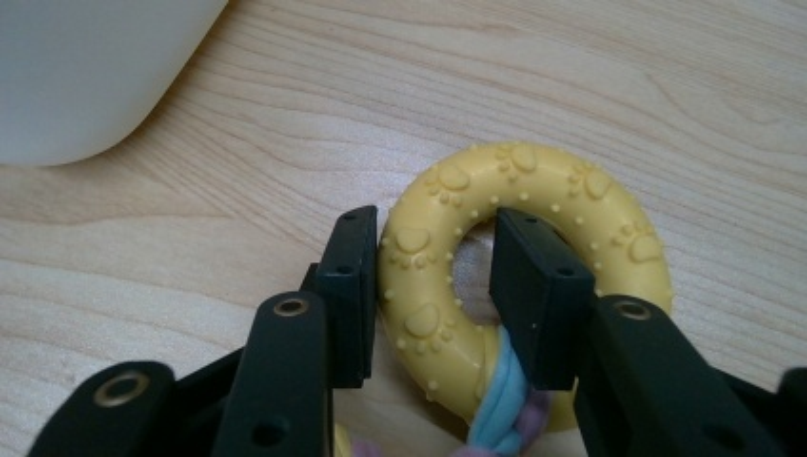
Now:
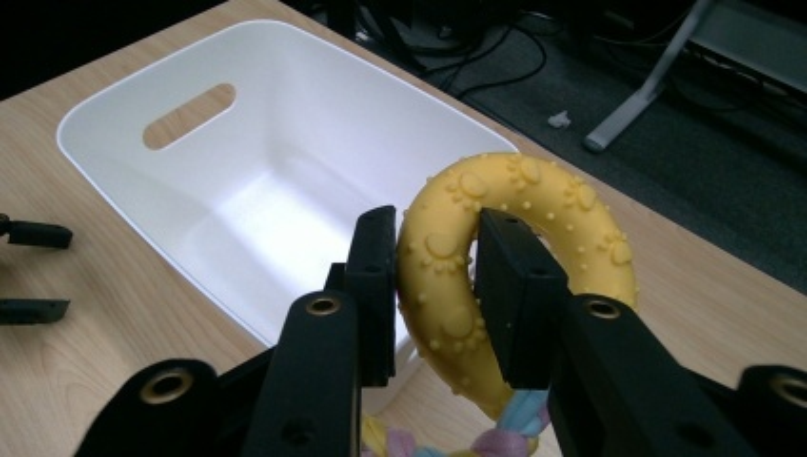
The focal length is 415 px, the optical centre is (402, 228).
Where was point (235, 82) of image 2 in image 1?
out of view
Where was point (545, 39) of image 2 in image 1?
out of view
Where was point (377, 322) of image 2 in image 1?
on the gripper
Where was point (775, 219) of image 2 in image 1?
out of view
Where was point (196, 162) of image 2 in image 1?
out of view
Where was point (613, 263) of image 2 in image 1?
moved
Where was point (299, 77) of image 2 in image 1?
out of view
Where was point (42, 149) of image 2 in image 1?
out of view
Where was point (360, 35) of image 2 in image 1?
out of view
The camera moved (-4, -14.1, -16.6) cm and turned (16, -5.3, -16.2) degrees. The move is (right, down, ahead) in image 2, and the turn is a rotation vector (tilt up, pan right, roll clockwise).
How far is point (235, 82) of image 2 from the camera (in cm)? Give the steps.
In image 1: out of view, so can't triangulate
Estimated depth ≈ 33.6 cm
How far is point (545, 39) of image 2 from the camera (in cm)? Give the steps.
In image 1: out of view, so can't triangulate
Estimated depth ≈ 174.7 cm
